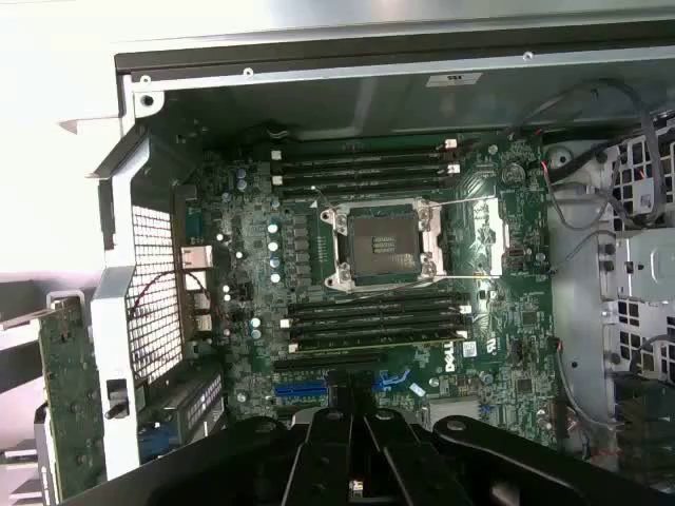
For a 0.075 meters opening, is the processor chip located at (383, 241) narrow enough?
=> Yes
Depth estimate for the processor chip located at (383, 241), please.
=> 351 millimeters
